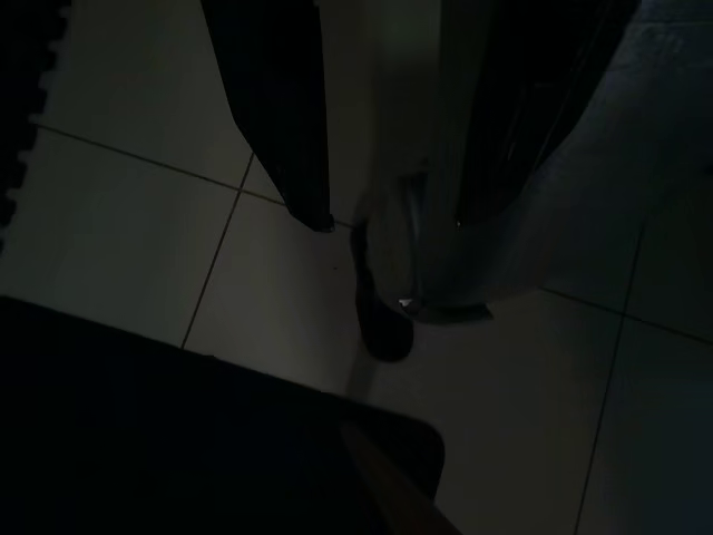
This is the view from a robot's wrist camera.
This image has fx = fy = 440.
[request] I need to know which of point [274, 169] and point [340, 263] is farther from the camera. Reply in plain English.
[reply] Of point [274, 169] and point [340, 263], the one farther from the camera is point [340, 263].
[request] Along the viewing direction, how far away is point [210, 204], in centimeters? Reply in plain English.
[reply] Relative to the camera, point [210, 204] sits at a depth of 62.7 centimeters.
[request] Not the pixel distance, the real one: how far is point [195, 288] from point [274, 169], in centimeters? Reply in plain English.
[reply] Point [195, 288] and point [274, 169] are 57.0 centimeters apart.
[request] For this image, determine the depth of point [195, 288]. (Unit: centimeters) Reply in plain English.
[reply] The distance from the camera to point [195, 288] is 61.6 centimeters.
